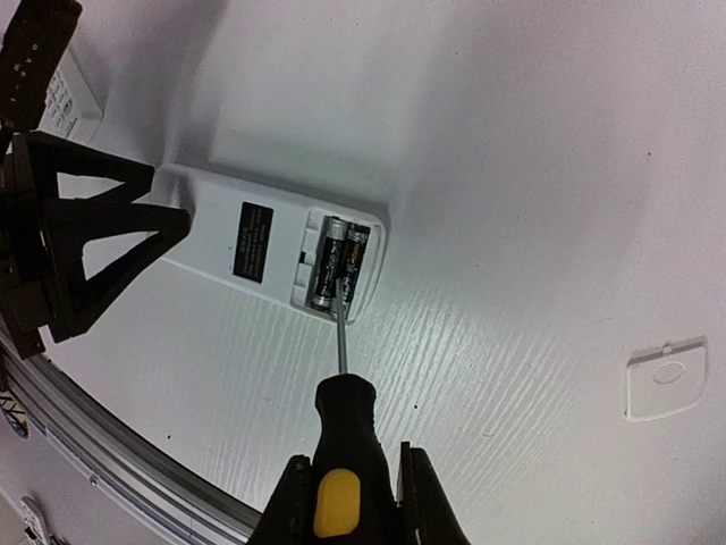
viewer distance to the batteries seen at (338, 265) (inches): 6.9
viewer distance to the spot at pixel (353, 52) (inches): 6.5
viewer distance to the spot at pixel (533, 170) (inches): 6.1
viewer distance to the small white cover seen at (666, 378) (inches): 5.9
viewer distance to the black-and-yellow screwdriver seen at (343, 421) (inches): 3.7
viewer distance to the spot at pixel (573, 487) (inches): 7.1
